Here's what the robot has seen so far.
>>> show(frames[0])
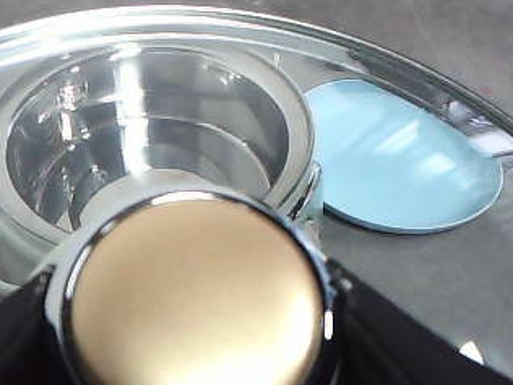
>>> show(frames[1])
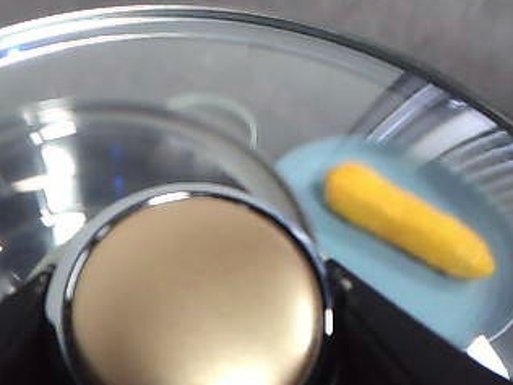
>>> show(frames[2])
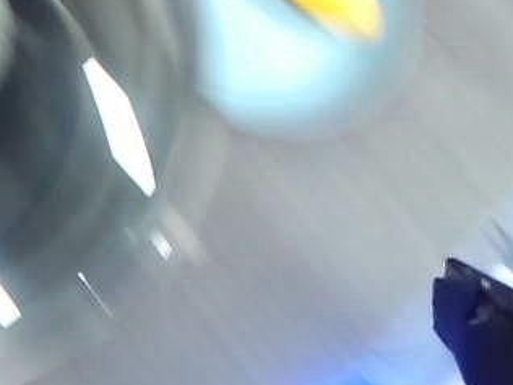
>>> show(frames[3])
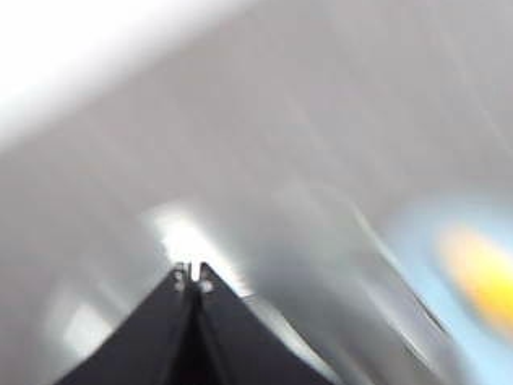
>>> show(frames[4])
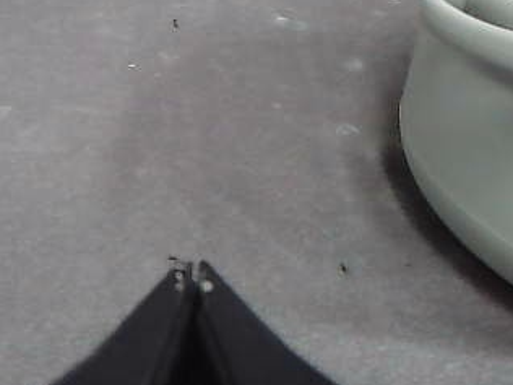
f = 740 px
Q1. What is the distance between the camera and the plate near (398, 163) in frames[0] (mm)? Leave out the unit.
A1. 673

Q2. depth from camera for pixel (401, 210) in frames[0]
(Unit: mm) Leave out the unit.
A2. 639

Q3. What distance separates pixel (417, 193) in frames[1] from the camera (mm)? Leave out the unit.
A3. 595

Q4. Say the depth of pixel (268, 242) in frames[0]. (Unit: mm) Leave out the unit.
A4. 106

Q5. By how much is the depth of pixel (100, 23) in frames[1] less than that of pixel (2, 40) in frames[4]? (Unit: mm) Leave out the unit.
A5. 280

